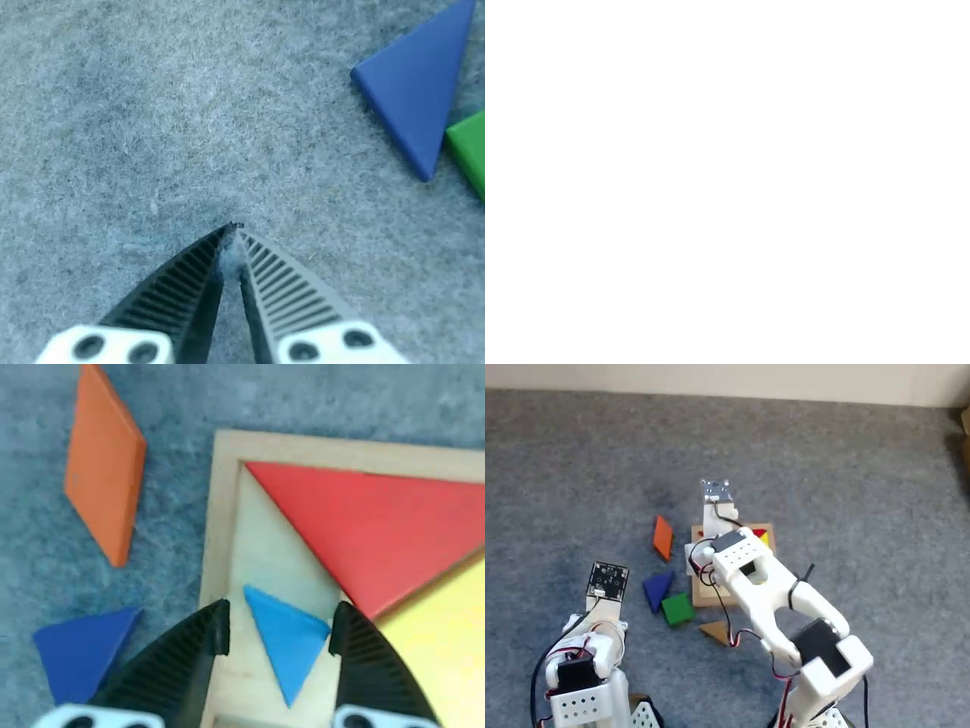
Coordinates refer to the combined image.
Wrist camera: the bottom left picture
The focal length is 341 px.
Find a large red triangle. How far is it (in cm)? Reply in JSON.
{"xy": [371, 531], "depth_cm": 11.3}
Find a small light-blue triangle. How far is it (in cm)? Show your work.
Location: (284, 640)
Edge pixels: (265, 647), (327, 624)
Size in the image = sqrt((327 - 265)^2 + (647 - 624)^2) = 66 px
Physical size ≈ 2.4 cm
Depth = focal length * physical size / size in the image = 341 * 2.4 / 66 = 12.4 cm
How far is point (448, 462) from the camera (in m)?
0.11
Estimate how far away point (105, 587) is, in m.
0.14
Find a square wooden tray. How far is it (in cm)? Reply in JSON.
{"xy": [220, 516], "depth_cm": 12.0}
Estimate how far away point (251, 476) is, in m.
0.12
